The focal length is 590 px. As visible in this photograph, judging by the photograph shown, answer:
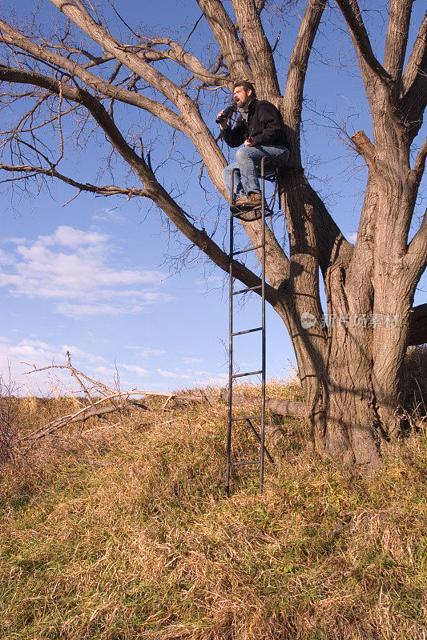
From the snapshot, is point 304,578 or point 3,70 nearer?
point 304,578

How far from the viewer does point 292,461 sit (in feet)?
21.6

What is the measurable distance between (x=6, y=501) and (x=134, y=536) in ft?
7.96

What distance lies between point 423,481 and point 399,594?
144cm

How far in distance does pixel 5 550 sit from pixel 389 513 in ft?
13.0

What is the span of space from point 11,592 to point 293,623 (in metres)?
2.71

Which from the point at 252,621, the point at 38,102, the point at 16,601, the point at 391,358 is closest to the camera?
the point at 252,621

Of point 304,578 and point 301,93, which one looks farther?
point 301,93

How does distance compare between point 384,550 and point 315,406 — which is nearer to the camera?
point 384,550

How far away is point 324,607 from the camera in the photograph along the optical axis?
15.1 ft

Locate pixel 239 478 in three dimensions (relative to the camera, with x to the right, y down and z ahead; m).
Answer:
(0.29, 1.75, 6.51)

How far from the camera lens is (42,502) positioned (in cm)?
724

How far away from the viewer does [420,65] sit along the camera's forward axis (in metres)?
7.22

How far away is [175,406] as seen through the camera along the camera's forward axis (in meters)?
8.61

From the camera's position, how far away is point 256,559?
16.7 ft

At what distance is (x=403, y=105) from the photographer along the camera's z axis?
7.16 metres

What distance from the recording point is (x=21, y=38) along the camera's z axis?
28.5 ft

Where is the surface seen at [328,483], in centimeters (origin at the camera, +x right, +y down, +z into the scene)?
(117, 166, 600)

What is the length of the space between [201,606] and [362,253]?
14.1 ft

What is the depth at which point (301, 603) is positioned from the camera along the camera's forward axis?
4.64 metres

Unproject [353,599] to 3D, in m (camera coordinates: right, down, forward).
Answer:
(1.10, 2.20, 4.66)

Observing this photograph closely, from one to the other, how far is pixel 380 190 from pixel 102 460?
487 centimetres

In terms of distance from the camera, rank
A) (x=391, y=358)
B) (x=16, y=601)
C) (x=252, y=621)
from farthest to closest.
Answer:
(x=391, y=358)
(x=16, y=601)
(x=252, y=621)
